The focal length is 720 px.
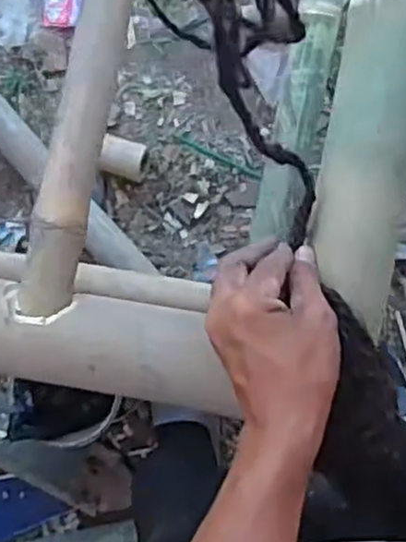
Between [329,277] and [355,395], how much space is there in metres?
0.08

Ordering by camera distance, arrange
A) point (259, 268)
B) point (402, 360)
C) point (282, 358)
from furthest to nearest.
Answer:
1. point (402, 360)
2. point (259, 268)
3. point (282, 358)

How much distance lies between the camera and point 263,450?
1.434 ft

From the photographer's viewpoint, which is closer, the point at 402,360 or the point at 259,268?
the point at 259,268

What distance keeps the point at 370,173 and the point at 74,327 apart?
9.54 inches

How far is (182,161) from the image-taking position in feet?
4.55

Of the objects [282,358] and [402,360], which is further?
[402,360]

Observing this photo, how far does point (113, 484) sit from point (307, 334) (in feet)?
3.25

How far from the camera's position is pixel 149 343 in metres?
0.54

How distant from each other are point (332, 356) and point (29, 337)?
220 millimetres

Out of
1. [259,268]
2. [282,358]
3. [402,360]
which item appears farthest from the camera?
[402,360]

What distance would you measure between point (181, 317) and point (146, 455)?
0.89 metres

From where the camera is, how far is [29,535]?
1386 millimetres

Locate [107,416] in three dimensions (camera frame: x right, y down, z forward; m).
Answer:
(-0.157, 0.235, 1.207)

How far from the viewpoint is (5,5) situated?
136.9 cm

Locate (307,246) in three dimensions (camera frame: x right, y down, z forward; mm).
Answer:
(76, -18, 530)

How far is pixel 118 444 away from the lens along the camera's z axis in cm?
137.1

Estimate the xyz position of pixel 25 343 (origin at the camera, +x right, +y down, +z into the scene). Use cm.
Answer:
(-13.2, 5.2, 53.7)

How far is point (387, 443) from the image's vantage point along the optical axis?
0.51 m

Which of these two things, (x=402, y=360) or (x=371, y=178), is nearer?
(x=371, y=178)

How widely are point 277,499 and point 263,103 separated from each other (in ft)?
3.39

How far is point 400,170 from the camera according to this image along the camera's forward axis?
0.51 meters

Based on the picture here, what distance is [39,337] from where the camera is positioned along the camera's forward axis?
0.54m
